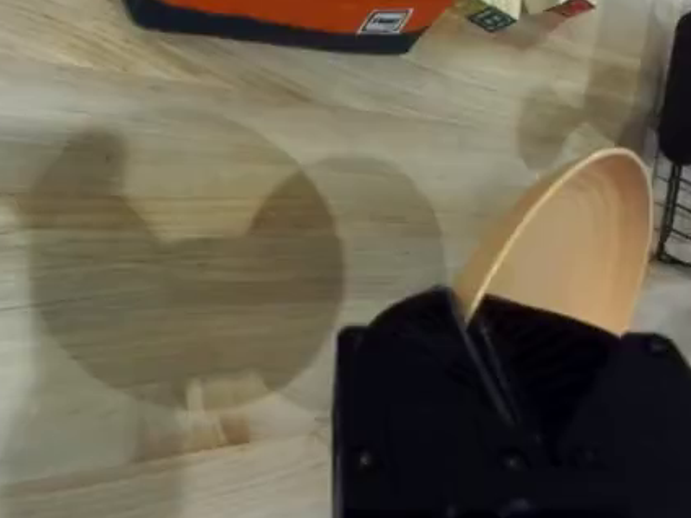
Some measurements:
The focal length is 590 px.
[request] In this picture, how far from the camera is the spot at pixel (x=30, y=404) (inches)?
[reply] It's 12.5 inches away.
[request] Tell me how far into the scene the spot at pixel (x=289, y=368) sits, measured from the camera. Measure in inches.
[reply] That's 15.8 inches.
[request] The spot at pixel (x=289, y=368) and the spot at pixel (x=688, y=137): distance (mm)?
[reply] About 416 millimeters.
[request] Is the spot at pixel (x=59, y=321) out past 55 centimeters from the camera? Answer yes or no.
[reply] no
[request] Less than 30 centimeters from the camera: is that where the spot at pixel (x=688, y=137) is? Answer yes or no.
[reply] no
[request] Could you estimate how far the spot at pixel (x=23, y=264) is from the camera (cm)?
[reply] Its depth is about 31.4 centimeters.
